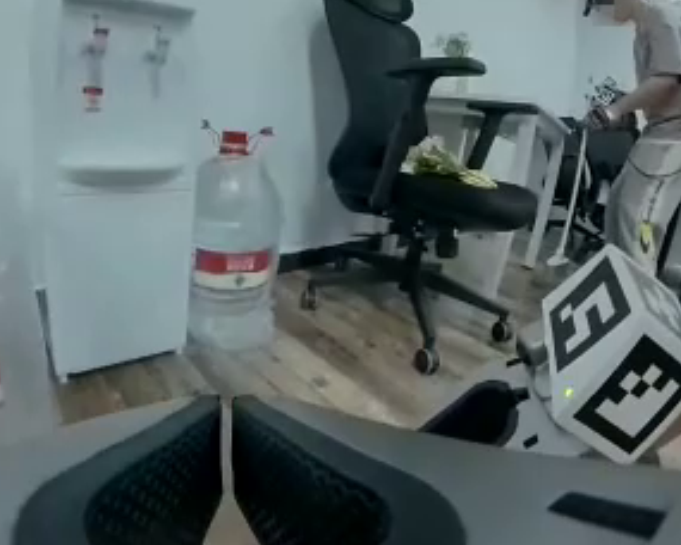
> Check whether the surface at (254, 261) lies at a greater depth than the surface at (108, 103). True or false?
true
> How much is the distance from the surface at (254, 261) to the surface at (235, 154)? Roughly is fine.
about 25 cm
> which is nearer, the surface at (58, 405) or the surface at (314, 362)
the surface at (58, 405)
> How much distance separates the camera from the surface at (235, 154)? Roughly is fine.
about 76 cm
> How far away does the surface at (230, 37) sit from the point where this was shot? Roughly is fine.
about 81 cm
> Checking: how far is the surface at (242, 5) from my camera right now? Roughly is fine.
about 80 cm
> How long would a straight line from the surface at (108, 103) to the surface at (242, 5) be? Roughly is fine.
about 58 cm
